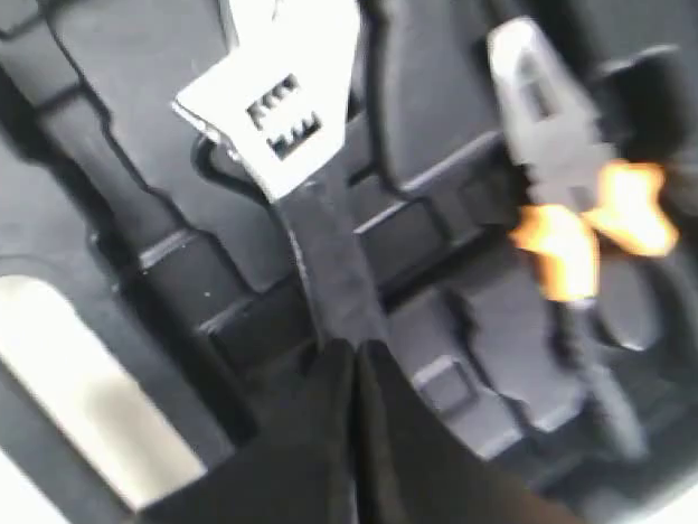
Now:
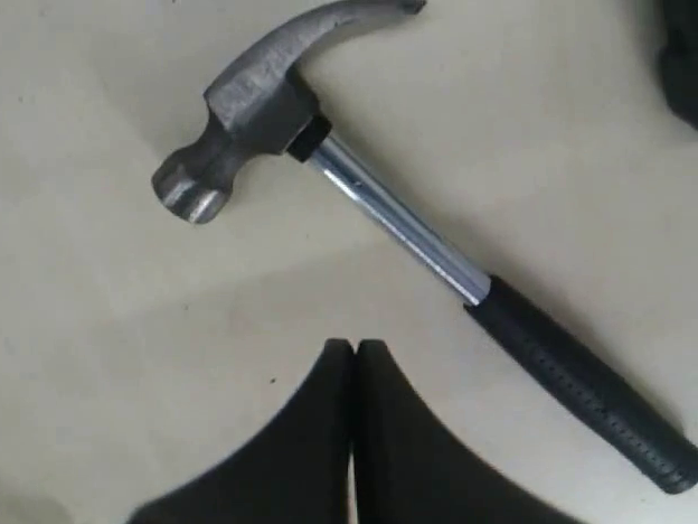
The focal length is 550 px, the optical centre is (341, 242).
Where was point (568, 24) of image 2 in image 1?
out of view
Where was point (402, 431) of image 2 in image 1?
on the gripper
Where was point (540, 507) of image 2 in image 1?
on the gripper
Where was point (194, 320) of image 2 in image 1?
out of view
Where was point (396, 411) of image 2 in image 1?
on the gripper
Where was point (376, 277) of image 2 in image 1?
out of view
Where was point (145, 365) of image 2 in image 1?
out of view
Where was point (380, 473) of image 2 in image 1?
on the gripper
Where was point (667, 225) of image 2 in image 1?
out of view
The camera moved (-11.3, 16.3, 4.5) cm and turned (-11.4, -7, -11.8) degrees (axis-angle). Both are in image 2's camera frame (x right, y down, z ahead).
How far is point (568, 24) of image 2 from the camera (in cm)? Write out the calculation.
Match in image 1: out of view, so can't triangulate
Depth by eye ≈ 17.2 cm
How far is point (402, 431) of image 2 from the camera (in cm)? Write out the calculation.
Match in image 1: it moves with the camera, so can't triangulate
Depth by eye ≈ 7.9 cm
